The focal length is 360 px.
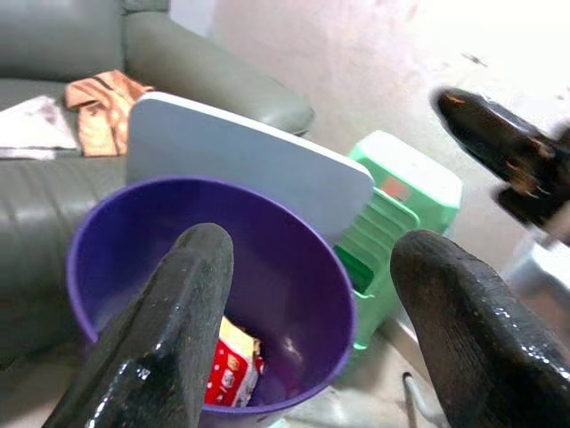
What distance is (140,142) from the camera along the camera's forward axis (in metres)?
0.497

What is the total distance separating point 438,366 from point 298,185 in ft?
1.602

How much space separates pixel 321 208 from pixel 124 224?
30.1 cm

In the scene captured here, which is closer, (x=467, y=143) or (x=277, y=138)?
(x=467, y=143)

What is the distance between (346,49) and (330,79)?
0.331 ft

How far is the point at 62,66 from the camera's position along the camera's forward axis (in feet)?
2.747

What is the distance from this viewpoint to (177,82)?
864mm

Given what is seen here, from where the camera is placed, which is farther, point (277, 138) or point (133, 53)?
point (133, 53)

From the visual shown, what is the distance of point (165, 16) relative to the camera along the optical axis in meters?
0.999

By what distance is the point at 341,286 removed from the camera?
1.452ft

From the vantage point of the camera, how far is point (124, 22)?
3.051 feet

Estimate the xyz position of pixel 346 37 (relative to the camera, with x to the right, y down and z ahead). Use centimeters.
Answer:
(17.3, -54.8, 110.8)

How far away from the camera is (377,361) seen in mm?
1103

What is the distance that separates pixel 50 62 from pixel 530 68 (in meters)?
1.117

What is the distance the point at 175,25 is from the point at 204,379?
3.576 feet

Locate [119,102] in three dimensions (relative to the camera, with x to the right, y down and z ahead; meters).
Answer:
(-0.372, -0.246, 0.788)

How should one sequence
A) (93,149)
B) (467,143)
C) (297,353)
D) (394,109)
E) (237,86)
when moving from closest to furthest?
(467,143), (297,353), (93,149), (237,86), (394,109)

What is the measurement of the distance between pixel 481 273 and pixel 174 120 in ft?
1.564

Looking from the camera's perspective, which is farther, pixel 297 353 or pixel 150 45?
pixel 150 45

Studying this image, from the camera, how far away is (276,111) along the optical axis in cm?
83.5

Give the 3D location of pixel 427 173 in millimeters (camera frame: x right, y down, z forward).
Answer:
(317, -97, 836)

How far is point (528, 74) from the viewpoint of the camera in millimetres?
856

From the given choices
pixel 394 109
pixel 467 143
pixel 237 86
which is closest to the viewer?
pixel 467 143
